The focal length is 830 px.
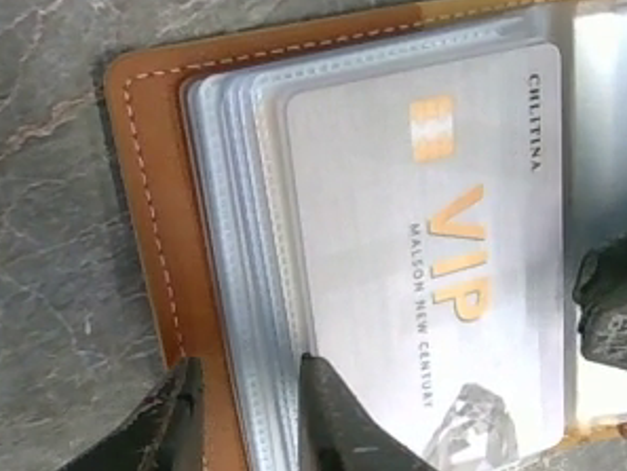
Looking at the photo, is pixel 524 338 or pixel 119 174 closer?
pixel 119 174

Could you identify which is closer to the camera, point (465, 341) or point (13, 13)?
point (13, 13)

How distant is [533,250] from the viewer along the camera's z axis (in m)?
0.166

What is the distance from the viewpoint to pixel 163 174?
0.142 meters

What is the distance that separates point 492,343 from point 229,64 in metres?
0.076

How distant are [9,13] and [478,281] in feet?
0.319

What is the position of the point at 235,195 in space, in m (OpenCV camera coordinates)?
(-0.014, -0.007, 0.142)

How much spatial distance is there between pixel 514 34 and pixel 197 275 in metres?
0.072

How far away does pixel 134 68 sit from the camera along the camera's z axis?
138 mm

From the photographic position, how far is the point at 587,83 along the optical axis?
0.160 meters

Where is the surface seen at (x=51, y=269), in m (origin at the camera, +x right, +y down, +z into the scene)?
(-0.046, 0.006, 0.143)

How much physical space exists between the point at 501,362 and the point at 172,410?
0.082 meters

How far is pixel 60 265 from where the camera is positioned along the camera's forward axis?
0.471 feet

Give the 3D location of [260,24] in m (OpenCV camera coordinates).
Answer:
(-0.009, -0.037, 0.146)

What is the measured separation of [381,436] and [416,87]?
65mm

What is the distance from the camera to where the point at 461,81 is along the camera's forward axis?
0.488ft

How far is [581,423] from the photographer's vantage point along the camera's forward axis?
0.186 m

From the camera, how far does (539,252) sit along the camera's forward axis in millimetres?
167

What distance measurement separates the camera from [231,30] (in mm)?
145

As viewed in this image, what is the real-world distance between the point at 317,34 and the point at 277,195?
30mm
